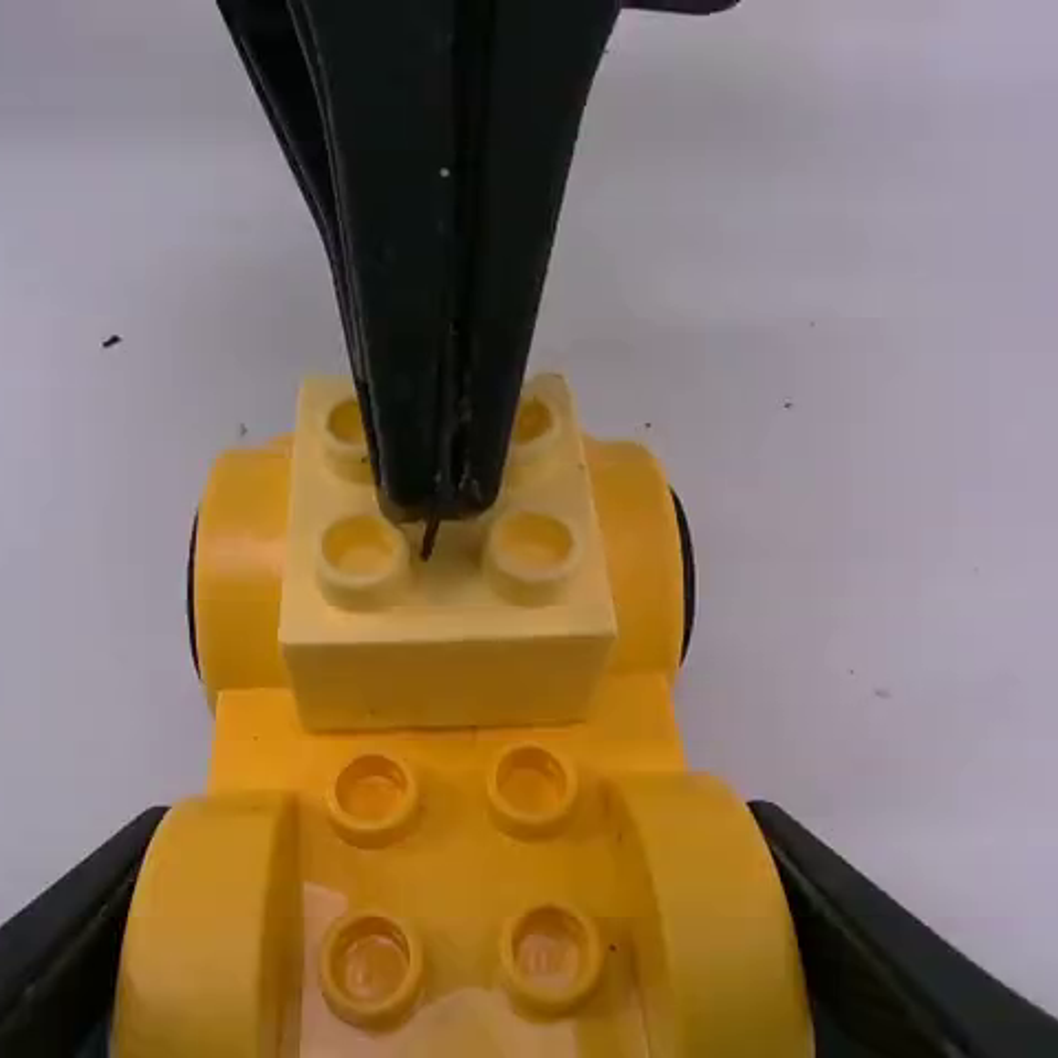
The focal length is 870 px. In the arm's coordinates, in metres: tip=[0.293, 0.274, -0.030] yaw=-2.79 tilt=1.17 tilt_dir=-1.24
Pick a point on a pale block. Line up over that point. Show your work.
Pale block: at (446, 691)
Spot straight below the gripper: (472, 856)
Offset right in the image ≈ -0.003 m
Offset up in the image ≈ 0.011 m
Image right, in the arm's axes = (cos(yaw), sin(yaw)) = (cos(-2.79), sin(-2.79)) = (-0.939, -0.344)
Image up, in the arm's axes = (-sin(yaw), cos(yaw)) = (0.344, -0.939)
Move = offset right × image right + offset up × image up = -0.003 × (-0.939, -0.344) + 0.011 × (0.344, -0.939) = (0.007, -0.009) m
New position = tip + move = (0.293, 0.274) + (0.007, -0.009) = (0.300, 0.265) m
Distance to move = √(0.007² + (-0.009)²) = 0.011 m
Already lined up (within 0.02 m)? 0.011 < 0.02, so yes
